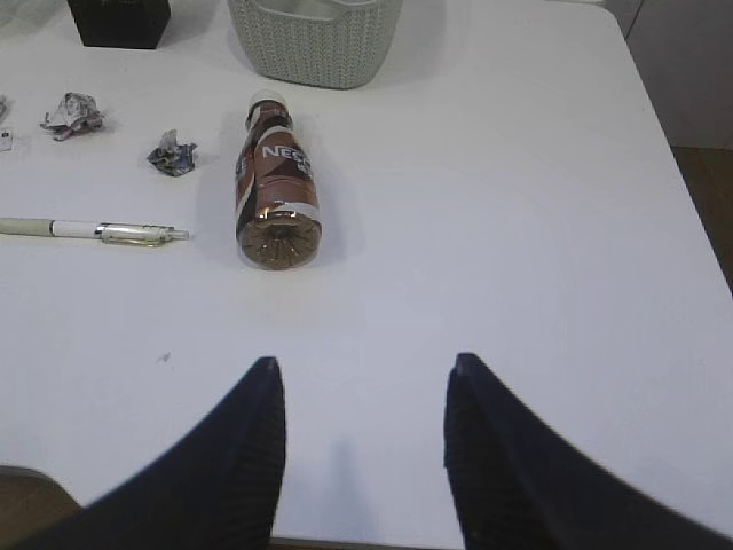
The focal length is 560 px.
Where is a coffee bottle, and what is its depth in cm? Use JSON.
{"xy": [274, 182], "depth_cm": 37.7}
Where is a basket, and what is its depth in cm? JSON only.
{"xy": [314, 46], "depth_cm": 49.6}
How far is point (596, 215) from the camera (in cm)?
45.5
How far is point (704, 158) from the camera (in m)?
1.621
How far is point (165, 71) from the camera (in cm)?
54.6
